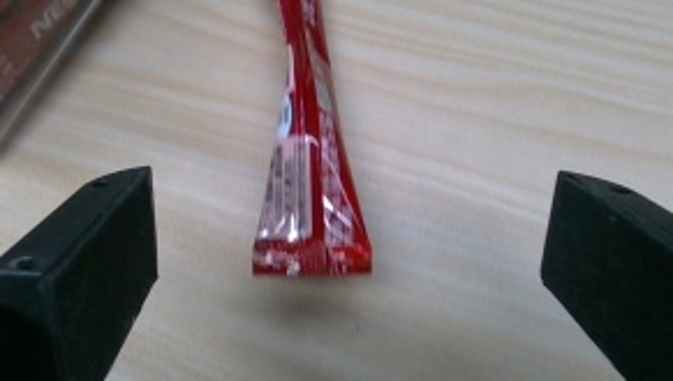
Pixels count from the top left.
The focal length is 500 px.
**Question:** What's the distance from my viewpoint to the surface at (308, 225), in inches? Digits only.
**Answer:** 4.7

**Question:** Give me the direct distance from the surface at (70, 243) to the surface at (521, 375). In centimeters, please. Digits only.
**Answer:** 10.8

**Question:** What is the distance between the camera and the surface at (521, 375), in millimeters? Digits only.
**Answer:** 127

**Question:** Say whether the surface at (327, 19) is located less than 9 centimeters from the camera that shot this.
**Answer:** No

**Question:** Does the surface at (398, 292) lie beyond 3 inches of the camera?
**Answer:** Yes

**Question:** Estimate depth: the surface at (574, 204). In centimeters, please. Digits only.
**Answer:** 9.1

